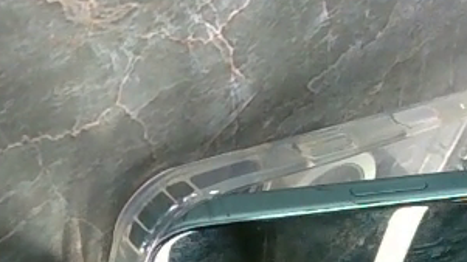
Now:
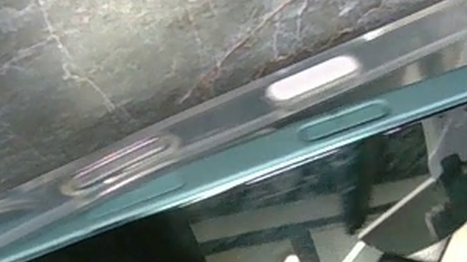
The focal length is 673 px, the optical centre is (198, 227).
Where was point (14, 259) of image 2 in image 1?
moved
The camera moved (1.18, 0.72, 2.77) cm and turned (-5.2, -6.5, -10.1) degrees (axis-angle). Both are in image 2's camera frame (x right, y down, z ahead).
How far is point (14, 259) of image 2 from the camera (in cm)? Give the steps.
In image 1: it moved, so can't triangulate
Depth by eye ≈ 11.5 cm
